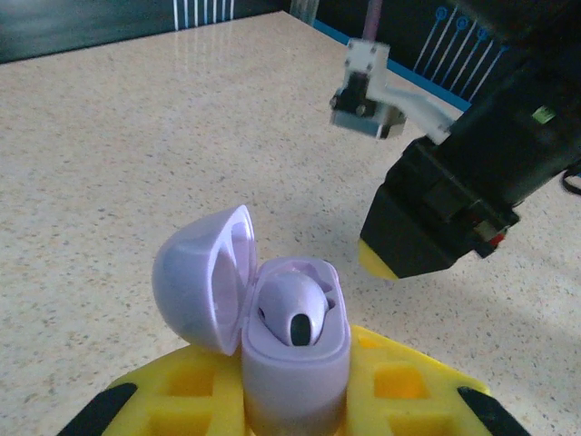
The camera sees the open charging case at (x=295, y=336) at a depth of 0.060 metres.
In this photo, of the surface at (x=287, y=45) and the surface at (x=520, y=361), the one closer to the camera is the surface at (x=520, y=361).
Ranking the surface at (x=565, y=383) and the surface at (x=400, y=115) by depth, the farther comes out as the surface at (x=565, y=383).
Checking the surface at (x=132, y=158) against the surface at (x=274, y=134), the farther from the camera turns out to be the surface at (x=274, y=134).
The z-distance from the camera to the surface at (x=216, y=155) is 0.363 metres.
